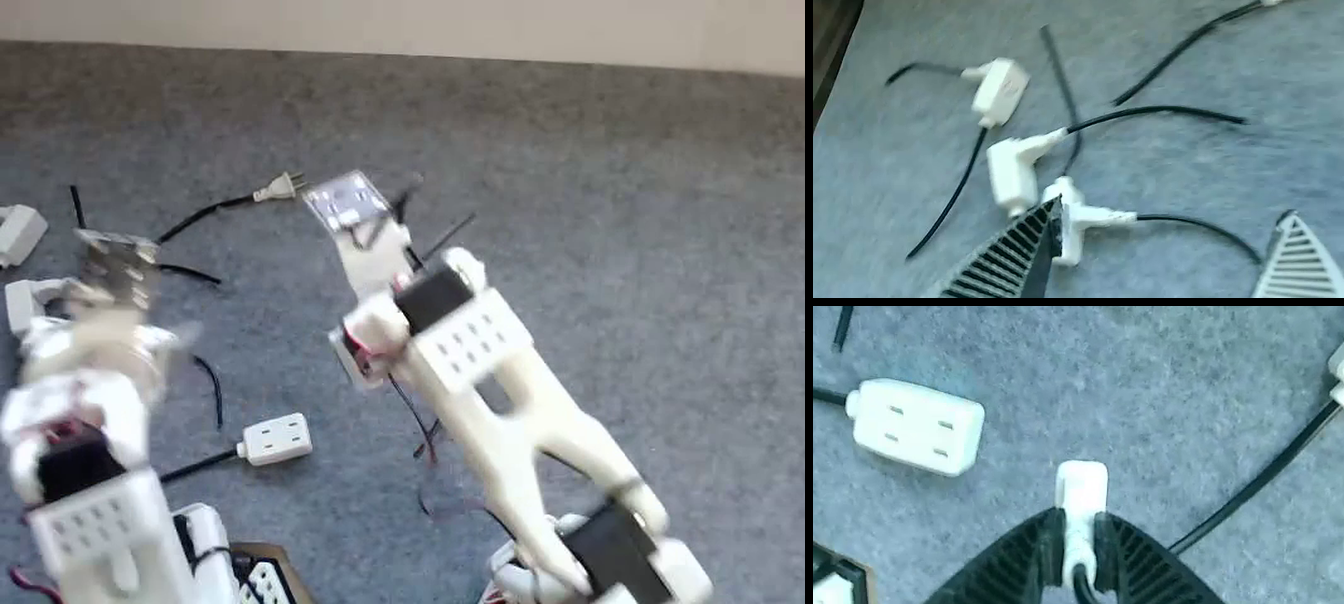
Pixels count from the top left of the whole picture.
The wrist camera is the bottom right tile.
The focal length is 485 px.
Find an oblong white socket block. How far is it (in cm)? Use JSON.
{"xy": [919, 425], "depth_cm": 20.1}
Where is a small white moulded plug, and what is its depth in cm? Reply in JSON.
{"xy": [1081, 484], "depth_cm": 14.0}
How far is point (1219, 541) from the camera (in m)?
0.227
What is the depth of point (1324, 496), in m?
0.219
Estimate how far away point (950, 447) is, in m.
0.202
